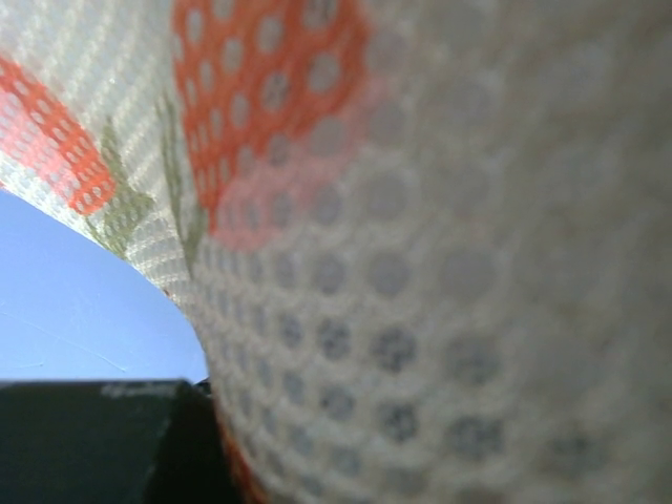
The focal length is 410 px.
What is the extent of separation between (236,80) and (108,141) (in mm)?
52

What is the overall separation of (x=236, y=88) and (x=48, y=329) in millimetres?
648

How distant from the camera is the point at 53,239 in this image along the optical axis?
1.851 ft

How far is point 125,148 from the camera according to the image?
0.304ft

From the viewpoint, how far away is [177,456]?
1.61 inches

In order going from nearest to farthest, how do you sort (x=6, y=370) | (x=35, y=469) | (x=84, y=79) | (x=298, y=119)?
(x=35, y=469)
(x=298, y=119)
(x=84, y=79)
(x=6, y=370)

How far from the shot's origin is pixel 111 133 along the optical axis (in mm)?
93

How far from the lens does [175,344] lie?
637 millimetres

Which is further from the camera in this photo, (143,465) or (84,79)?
(84,79)

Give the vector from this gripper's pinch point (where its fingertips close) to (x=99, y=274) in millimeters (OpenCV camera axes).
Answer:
(-346, 7, 440)

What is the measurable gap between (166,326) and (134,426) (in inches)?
25.66

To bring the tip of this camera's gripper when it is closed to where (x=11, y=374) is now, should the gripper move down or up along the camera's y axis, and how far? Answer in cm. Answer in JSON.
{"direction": "down", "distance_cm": 13.9}

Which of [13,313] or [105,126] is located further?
[13,313]

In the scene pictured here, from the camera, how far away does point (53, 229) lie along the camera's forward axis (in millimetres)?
564

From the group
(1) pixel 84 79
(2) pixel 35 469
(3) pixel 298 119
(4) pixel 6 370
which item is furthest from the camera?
(4) pixel 6 370

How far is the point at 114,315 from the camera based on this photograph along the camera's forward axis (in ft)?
1.962

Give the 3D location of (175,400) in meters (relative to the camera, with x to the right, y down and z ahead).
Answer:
(-0.016, 0.014, 0.039)

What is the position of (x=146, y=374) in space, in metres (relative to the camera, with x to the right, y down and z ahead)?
(-0.295, 0.179, 0.622)

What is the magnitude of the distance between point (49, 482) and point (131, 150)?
0.078 metres

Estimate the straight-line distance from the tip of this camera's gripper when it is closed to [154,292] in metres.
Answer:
0.549

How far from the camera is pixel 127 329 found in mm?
605

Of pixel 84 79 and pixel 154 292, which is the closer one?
pixel 84 79

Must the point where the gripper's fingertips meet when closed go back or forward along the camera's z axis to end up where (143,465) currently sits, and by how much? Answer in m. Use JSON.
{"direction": "back", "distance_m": 0.115}

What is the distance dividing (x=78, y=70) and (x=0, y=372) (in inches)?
24.99

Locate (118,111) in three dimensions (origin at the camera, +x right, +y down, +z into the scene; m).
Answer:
(-0.048, -0.031, 0.088)

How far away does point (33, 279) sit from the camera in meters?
0.555
